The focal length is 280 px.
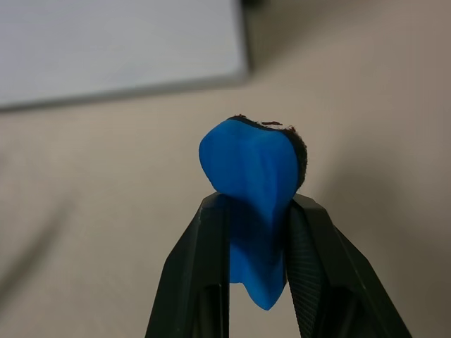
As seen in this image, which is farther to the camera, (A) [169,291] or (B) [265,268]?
(B) [265,268]

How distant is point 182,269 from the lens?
65 mm

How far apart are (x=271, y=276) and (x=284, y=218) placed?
2.0cm

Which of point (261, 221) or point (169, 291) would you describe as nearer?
point (169, 291)

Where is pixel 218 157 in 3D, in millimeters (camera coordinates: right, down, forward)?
(-1, -4, 87)

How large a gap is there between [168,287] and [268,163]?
0.040m

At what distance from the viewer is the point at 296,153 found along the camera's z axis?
8.0cm

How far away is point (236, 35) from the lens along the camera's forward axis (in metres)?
0.202

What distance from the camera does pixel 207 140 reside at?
0.288 ft

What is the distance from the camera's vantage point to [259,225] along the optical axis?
0.275ft

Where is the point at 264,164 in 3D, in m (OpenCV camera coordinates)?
(0.012, -0.001, 0.078)

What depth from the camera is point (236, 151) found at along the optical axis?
8.2cm

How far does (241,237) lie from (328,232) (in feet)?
0.094

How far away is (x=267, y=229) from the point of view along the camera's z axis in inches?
3.25

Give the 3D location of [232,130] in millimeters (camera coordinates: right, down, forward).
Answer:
(3, -11, 83)

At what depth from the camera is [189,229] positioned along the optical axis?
0.242 feet

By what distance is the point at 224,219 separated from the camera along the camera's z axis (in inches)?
2.93

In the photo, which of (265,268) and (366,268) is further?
(265,268)

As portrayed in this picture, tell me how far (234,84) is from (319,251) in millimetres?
190

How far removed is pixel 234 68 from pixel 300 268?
18.5cm
